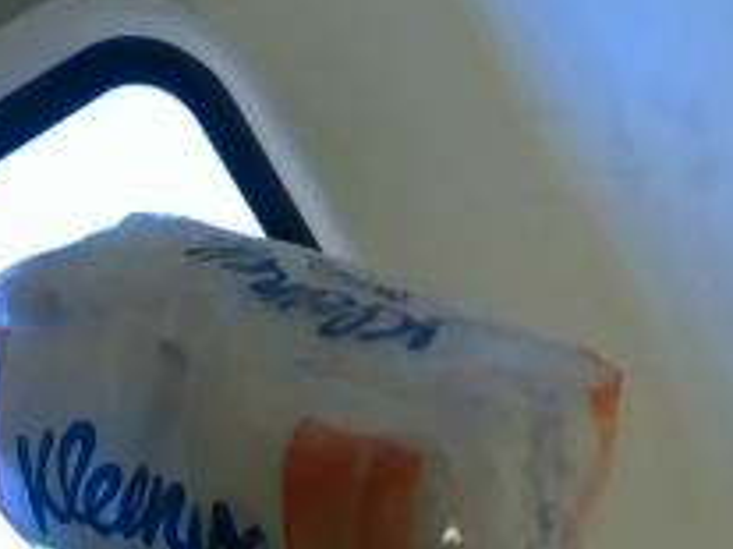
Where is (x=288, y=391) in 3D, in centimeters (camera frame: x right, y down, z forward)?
(-0.6, 0.9, 9.1)

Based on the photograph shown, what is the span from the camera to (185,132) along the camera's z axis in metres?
0.17

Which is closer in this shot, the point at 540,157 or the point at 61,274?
the point at 61,274

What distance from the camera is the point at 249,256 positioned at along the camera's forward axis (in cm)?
10.8

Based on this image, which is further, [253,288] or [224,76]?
[224,76]

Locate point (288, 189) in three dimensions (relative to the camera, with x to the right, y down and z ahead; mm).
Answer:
(-12, -13, 183)

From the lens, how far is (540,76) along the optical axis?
0.652ft

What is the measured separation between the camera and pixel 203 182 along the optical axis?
0.17 m

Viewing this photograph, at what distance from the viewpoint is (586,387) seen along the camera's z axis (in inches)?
3.73

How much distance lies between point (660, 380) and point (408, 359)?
13.8 centimetres

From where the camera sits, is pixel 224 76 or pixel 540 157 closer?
pixel 224 76

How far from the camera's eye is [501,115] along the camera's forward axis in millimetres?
205

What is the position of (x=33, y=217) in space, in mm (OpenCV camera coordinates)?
(-45, -7, 159)

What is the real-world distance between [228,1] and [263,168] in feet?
0.17

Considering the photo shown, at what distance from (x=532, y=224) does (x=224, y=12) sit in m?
0.07

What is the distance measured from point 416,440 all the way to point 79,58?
0.10 metres

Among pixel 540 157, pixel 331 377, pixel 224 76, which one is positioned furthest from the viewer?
pixel 540 157

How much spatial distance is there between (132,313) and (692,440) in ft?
0.50

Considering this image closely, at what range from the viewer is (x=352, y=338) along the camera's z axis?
0.10 metres

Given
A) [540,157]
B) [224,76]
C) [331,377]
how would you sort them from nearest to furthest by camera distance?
[331,377]
[224,76]
[540,157]

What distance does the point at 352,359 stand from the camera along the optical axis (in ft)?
0.31

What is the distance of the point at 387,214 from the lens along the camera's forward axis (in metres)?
0.23
